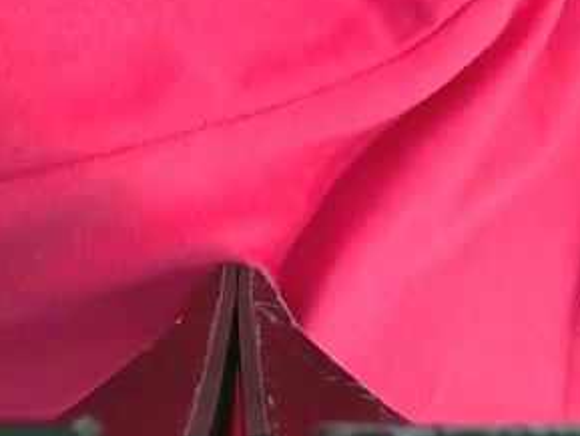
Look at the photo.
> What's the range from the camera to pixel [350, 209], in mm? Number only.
159
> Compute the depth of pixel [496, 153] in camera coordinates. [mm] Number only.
177
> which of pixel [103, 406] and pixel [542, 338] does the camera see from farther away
pixel [542, 338]
